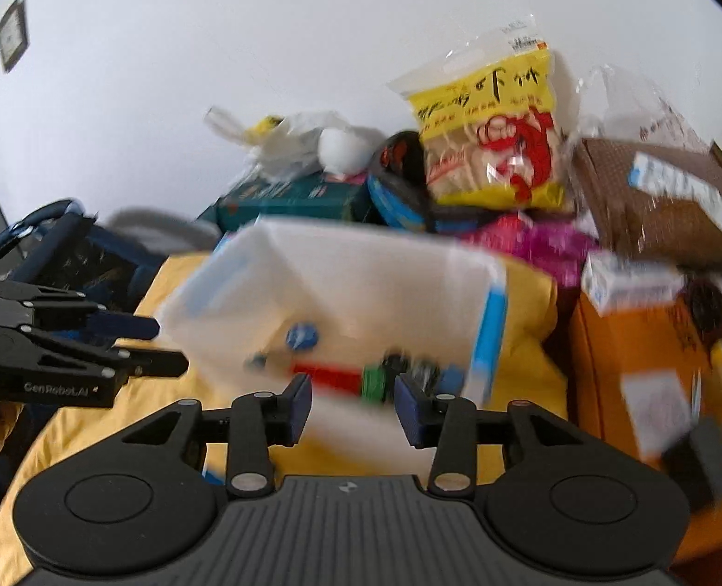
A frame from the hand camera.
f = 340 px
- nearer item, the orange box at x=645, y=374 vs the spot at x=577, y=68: The orange box at x=645, y=374.
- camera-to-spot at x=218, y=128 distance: 44.1 cm.
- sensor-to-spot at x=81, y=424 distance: 32.3 cm.
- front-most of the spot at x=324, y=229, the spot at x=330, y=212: The spot at x=324, y=229.
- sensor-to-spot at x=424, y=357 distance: 37.6 cm.
